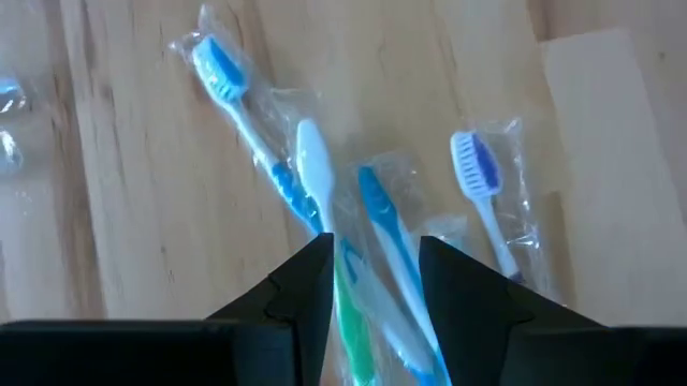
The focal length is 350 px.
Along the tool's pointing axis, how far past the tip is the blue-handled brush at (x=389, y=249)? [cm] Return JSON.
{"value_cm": 3.5}
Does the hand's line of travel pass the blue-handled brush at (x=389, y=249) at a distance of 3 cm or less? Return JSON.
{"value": true}
